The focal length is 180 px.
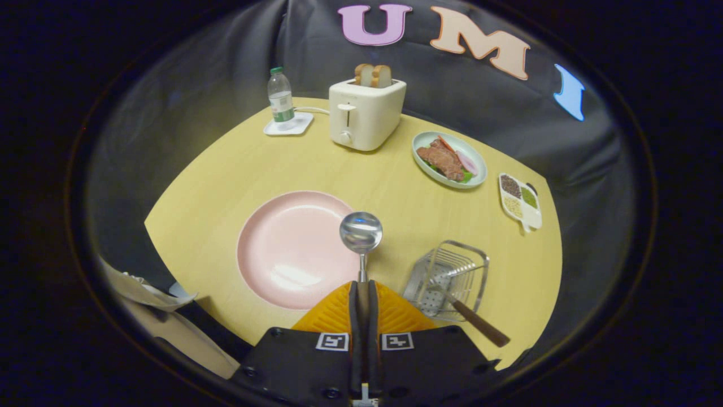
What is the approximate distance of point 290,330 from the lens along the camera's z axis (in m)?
0.063

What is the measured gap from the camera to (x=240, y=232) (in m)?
0.247

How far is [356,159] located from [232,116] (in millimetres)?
815

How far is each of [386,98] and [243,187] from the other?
364 millimetres

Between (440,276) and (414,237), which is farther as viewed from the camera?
(414,237)

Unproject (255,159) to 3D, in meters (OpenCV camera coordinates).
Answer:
(-0.274, -0.145, 0.383)

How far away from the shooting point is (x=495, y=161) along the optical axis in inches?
17.87

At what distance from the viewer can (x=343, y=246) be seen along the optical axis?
27.8cm

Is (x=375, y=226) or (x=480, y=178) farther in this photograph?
(x=480, y=178)

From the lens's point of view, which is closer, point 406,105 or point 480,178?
point 480,178

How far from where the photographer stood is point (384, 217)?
12.69 inches

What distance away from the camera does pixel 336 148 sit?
0.415m

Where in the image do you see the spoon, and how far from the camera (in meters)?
(361, 233), 0.147 meters

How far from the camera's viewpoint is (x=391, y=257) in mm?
284

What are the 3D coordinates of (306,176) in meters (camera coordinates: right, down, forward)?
(-0.121, -0.081, 0.363)

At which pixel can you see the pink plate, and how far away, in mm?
(288, 249), 268 mm

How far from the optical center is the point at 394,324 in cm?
7.9

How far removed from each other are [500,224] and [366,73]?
482mm

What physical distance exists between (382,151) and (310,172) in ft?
0.578
